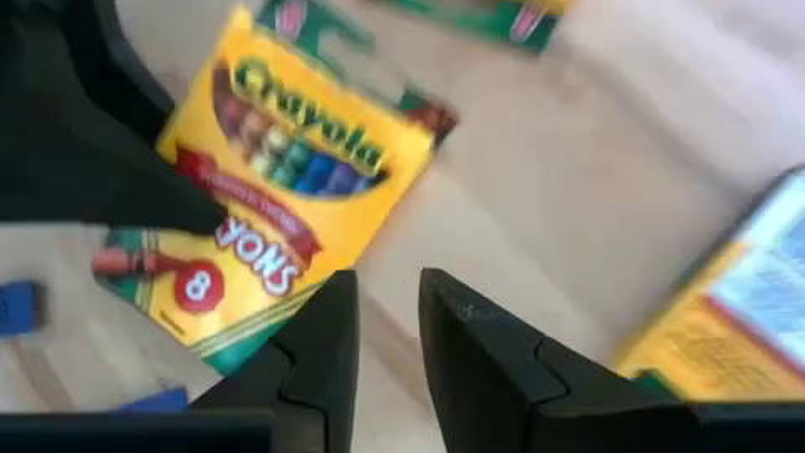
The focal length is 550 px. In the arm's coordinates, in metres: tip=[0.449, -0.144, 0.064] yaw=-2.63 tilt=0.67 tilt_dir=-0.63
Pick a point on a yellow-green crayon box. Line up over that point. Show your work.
Yellow-green crayon box: pixel (768, 334)
Spot straight below the gripper: (445, 312)
Offset right in the image ≈ 0.082 m
Offset up in the image ≈ -0.007 m
Image right, in the arm's axes = (cos(yaw), sin(yaw)) = (cos(-2.63), sin(-2.63)) = (-0.872, -0.490)
Image up, in the arm's axes = (-sin(yaw), cos(yaw)) = (0.490, -0.872)
Move = offset right × image right + offset up × image up = 0.082 × (-0.872, -0.490) + (-0.007) × (0.490, -0.872) = (-0.075, -0.034) m
Target = tip + move = (0.449, -0.144) + (-0.075, -0.034) = (0.374, -0.178) m
Length of the move = √((-0.075)² + (-0.034)²) = 0.082 m
Lined up to begin with (within 0.02 m)? 0.082 ≥ 0.02, so no
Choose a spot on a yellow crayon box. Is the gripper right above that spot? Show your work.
Yellow crayon box: pixel (306, 151)
Spot straight below the gripper: (445, 312)
Offset right in the image ≈ -0.041 m
Offset up in the image ≈ 0.052 m
Image right, in the arm's axes = (cos(yaw), sin(yaw)) = (cos(-2.63), sin(-2.63)) = (-0.872, -0.490)
Image up, in the arm's axes = (-sin(yaw), cos(yaw)) = (0.490, -0.872)
Move = offset right × image right + offset up × image up = -0.041 × (-0.872, -0.490) + 0.052 × (0.490, -0.872) = (0.061, -0.025) m
Target = tip + move = (0.449, -0.144) + (0.061, -0.025) = (0.510, -0.169) m
Length of the move = √(0.061² + (-0.025)²) = 0.066 m
Lined up (within 0.02 m)? 0.066 ≥ 0.02, so no
